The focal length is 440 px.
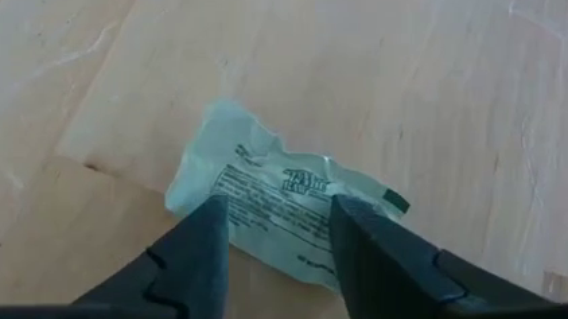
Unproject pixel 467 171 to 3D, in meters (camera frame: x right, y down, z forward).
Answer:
(0.048, 0.003, 0.119)

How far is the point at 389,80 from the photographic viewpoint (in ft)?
0.42

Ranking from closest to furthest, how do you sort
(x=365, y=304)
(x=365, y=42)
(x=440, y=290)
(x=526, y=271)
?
1. (x=440, y=290)
2. (x=365, y=304)
3. (x=526, y=271)
4. (x=365, y=42)

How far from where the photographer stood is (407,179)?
11.8 centimetres

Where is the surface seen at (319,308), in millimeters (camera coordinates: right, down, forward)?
(8, 36, 107)

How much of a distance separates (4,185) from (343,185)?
0.305 feet

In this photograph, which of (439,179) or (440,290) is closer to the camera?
(440,290)

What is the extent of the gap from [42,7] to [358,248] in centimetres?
12.5

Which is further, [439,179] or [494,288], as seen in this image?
[439,179]

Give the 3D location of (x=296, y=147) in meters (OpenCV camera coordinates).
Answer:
(0.003, -0.003, 0.120)

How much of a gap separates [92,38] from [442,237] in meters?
0.12

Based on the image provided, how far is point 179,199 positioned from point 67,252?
3.3 cm

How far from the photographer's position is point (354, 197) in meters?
0.12

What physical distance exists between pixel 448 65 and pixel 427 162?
3.1 cm

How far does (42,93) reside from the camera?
12.5cm

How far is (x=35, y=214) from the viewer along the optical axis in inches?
4.45

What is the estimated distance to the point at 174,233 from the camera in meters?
0.08

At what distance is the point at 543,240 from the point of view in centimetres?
11.3

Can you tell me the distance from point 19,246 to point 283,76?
0.09 meters

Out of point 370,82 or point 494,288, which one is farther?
point 370,82

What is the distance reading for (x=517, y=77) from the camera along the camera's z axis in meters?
0.13

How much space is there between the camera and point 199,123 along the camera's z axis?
0.402ft

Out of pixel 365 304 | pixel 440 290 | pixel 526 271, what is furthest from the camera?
pixel 526 271
